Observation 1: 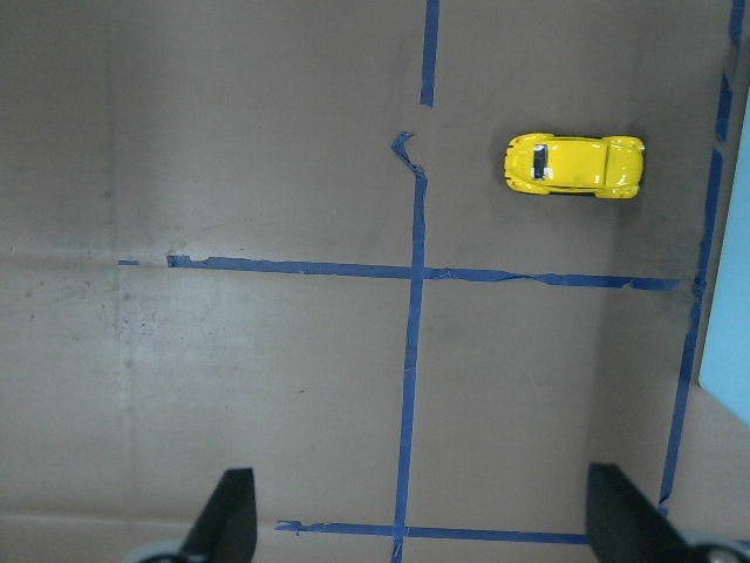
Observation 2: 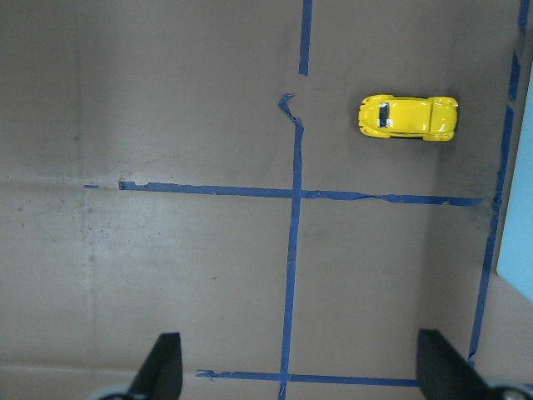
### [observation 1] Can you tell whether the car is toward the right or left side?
Right

